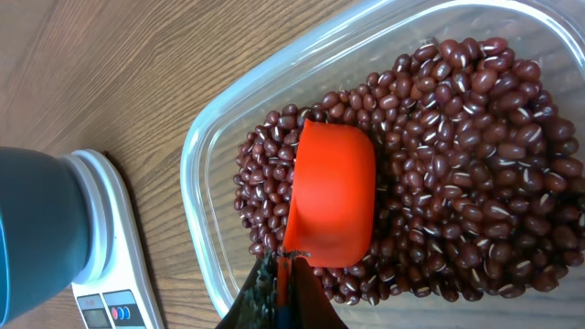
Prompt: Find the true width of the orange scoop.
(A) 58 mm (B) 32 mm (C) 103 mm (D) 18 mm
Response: (B)

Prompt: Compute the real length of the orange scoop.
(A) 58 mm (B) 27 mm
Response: (A)

